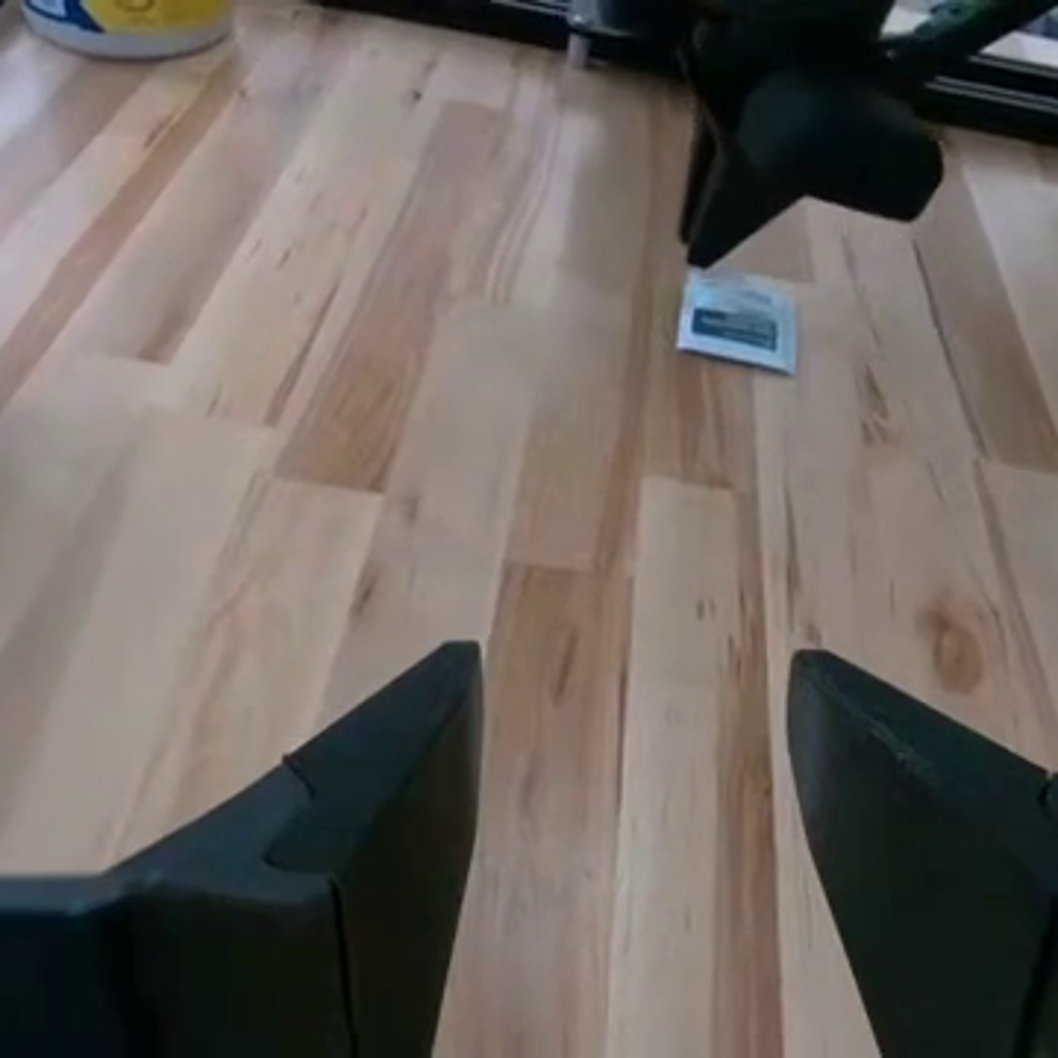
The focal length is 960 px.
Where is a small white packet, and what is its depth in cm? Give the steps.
Position in the image: (733, 310)
Endpoints: (681, 306), (794, 330)
Apparent span = √((794 − 681)² + (330 − 306)²) = 116 px
True span ≈ 5.1 cm
Depth = focal length × true span / apparent span = 960 × 5.1 / 116 = 42.2 cm
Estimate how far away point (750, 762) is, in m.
0.28
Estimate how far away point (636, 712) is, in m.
0.29
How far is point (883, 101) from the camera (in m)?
0.31
